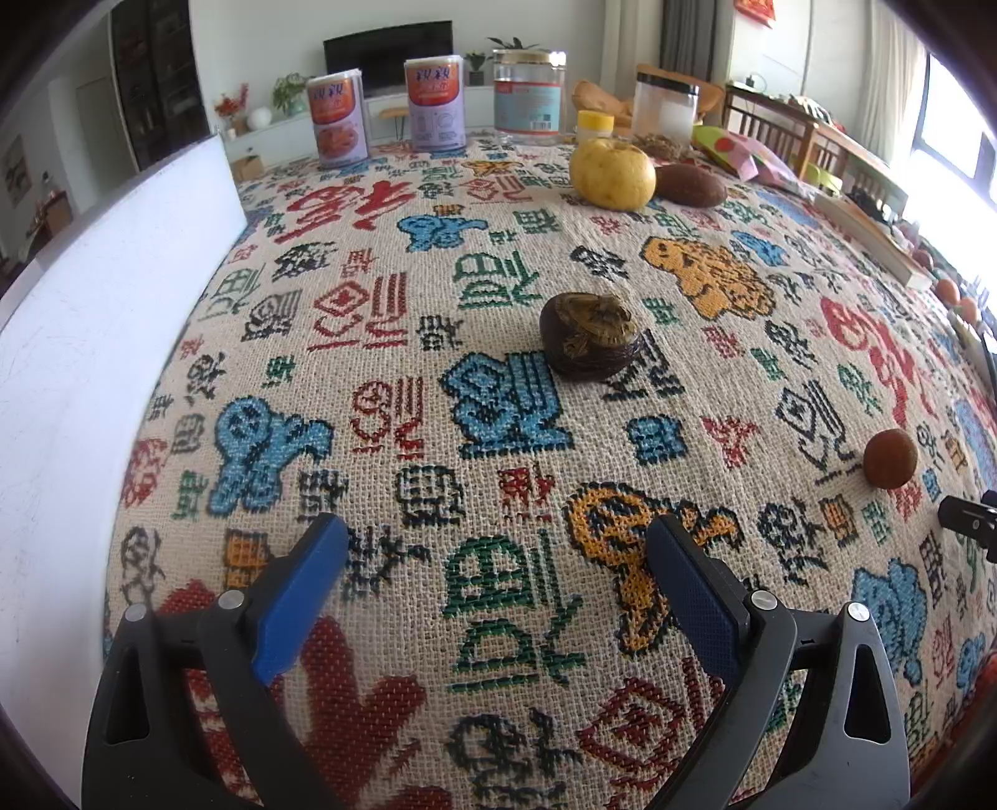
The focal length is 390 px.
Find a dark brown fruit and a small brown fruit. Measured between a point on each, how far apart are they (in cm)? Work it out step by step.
Dark brown fruit: at (683, 184), depth ≈ 25.9 cm
Small brown fruit: at (590, 336), depth ≈ 13.6 cm
Difference across the image ≈ 21.2 cm
Depth difference = 25.9 − 13.6 = 12.3 cm
Total distance = √(difference across the image² + depth difference²) = √(21.2² + 12.3²) = 24.5 cm
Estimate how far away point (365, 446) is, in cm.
13.3
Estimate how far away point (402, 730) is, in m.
0.077
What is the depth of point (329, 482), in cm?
12.3
